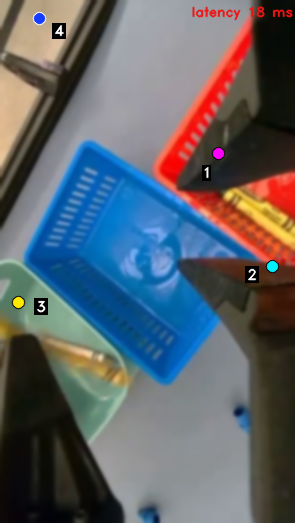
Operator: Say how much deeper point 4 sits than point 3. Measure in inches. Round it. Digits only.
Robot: 39
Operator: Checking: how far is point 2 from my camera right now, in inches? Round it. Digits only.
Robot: 3
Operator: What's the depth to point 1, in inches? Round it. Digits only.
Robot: 3
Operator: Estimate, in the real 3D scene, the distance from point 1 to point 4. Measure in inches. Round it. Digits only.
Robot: 68
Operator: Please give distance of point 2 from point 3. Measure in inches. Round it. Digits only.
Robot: 11
